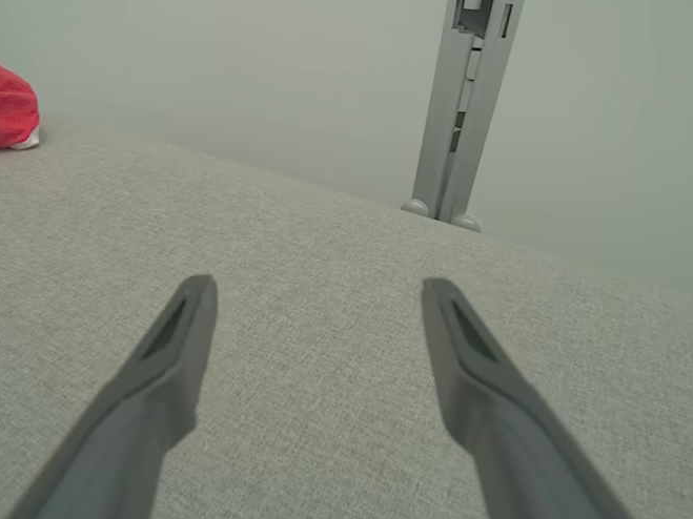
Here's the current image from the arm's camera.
By my estimate, pixel x=448, y=68 is 0.640 metres from the camera.
Along the camera's viewing axis, pixel x=259, y=189 is 0.429 metres out.
From where the picture was taken, pixel x=183, y=216 is about 0.365 metres away.
